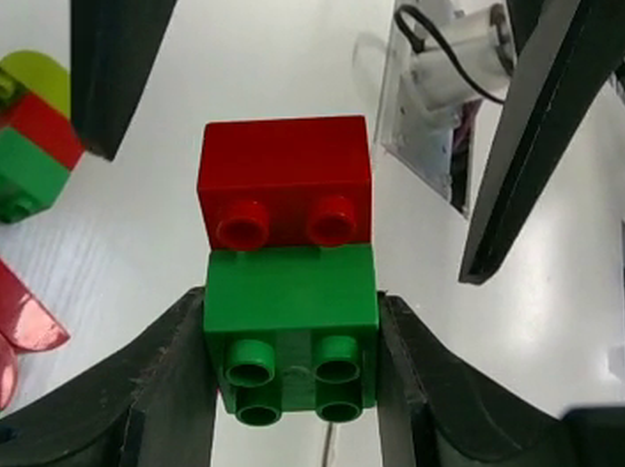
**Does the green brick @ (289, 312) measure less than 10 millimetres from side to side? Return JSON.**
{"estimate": false}

